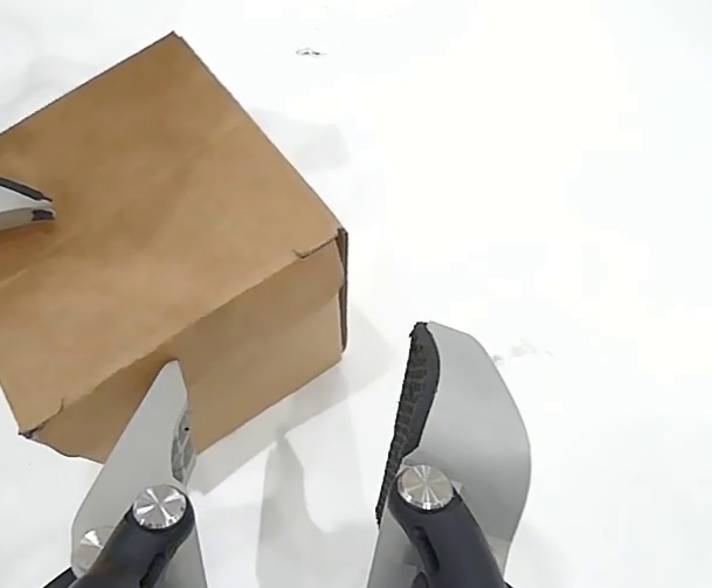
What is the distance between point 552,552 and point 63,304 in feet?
0.514

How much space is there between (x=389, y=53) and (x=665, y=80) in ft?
0.378

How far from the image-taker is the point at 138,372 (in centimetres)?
11.8

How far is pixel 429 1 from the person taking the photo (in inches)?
10.47

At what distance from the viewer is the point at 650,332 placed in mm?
198

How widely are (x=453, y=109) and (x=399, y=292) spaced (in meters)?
0.086

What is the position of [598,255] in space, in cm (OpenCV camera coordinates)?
(8.7, -1.3, 21.1)

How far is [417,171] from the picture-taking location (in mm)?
229

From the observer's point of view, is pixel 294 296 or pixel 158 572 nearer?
pixel 158 572

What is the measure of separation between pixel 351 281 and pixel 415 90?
0.092 meters

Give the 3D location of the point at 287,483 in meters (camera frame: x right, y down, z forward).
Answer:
(-0.024, 0.064, 0.180)

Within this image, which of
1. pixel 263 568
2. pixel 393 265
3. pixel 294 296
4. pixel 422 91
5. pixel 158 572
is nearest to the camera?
pixel 158 572

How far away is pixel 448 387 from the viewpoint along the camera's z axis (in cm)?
8.4

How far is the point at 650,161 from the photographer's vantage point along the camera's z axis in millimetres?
227

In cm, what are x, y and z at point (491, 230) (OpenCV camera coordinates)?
(5.0, -2.3, 21.7)

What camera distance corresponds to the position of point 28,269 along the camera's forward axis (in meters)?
0.125

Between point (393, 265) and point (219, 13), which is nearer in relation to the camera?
point (393, 265)

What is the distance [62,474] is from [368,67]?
204mm

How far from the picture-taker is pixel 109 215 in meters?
0.130

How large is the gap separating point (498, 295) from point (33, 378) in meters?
0.152

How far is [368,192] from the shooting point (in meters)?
0.226

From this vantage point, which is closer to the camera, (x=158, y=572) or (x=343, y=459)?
(x=158, y=572)

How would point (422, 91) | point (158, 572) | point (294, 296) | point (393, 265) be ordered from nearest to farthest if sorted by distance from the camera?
point (158, 572) < point (294, 296) < point (393, 265) < point (422, 91)
